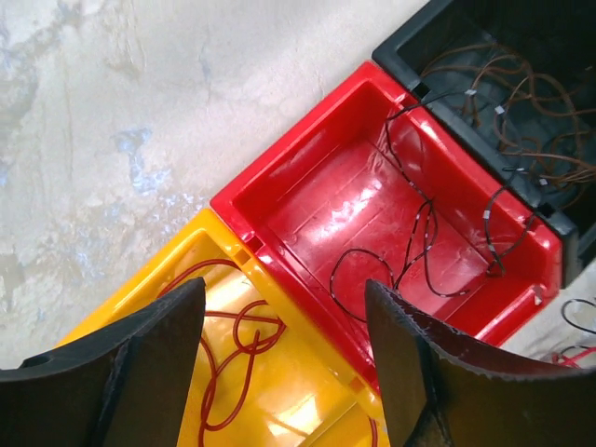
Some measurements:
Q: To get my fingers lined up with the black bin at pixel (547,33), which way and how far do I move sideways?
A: Right 167 millimetres.
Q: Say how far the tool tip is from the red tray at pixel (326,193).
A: 132 millimetres.
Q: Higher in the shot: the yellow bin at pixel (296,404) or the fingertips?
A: The fingertips.
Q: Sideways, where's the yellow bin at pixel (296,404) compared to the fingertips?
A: Right 3 millimetres.
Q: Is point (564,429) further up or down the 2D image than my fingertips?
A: Down.
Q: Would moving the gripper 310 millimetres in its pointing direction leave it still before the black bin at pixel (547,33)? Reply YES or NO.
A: NO.
